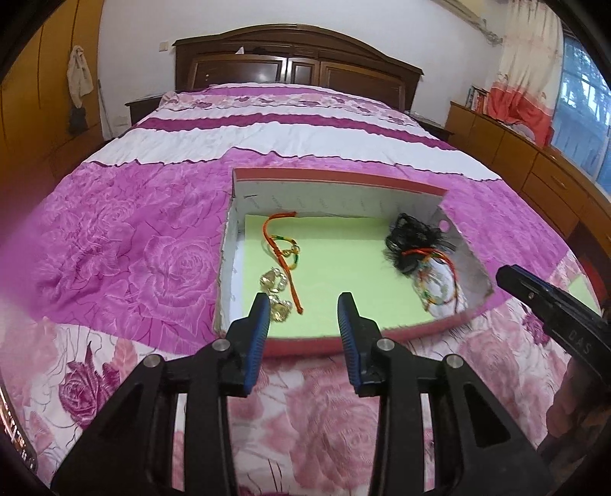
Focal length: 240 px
Could you tell me how far apart the surface at (380, 149) and the surface at (135, 231) really are?
Answer:
61.9 centimeters
Could you tell me how far apart the surface at (143, 125) and the surface at (192, 63) really are?
Answer:
116.4 centimeters
Could you tell me how far apart the surface at (303, 95) and the surface at (301, 424) really are?
Answer:
137.7 centimeters
What is the distance between the camera and the surface at (301, 424)?
Answer:
13.5 centimeters
How far is the surface at (379, 192) from where the picture was taken?
Answer:
26.3 centimeters
Compare the surface at (135, 231) with the surface at (192, 63): which one is closer to the camera?
Answer:
The surface at (135, 231)
Where along the depth axis is the surface at (303, 95), counting from the camera?
Answer:
112.3 centimeters
I need to know: is the surface at (143, 125) over 100 centimeters from the camera?
Answer:
No
